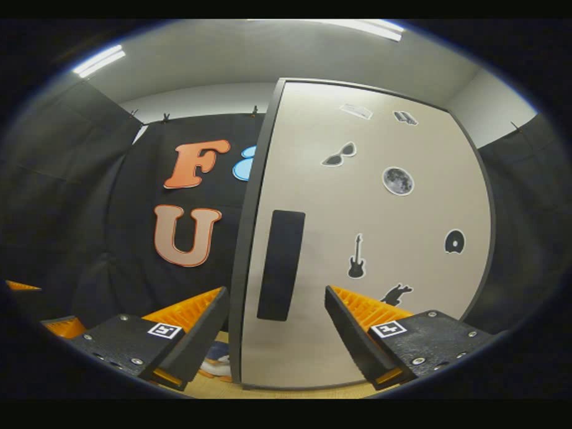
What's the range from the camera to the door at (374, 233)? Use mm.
From the viewpoint of this photo, the door at (374, 233) is 204 millimetres away.

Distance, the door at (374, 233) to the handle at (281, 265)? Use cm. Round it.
The direct distance between the door at (374, 233) and the handle at (281, 265) works out to 11 centimetres.

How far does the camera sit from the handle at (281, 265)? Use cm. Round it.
The handle at (281, 265) sits 18 centimetres from the camera.

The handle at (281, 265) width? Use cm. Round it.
From the image, the width of the handle at (281, 265) is estimated at 3 centimetres.

